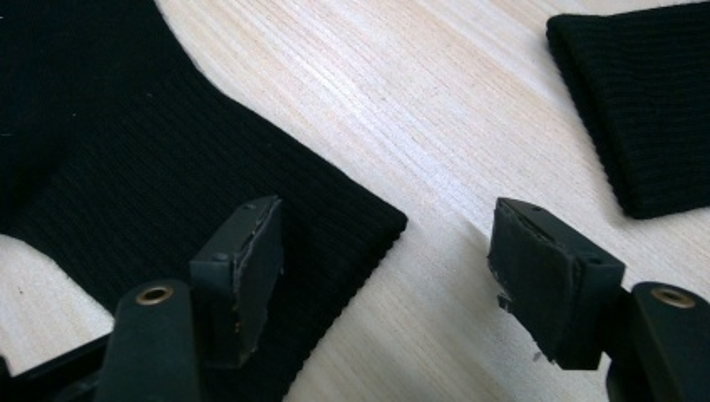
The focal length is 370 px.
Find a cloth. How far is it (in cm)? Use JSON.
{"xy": [136, 156], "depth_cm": 12.5}
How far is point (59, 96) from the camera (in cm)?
13.2
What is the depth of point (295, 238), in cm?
10.2
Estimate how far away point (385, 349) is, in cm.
10.4
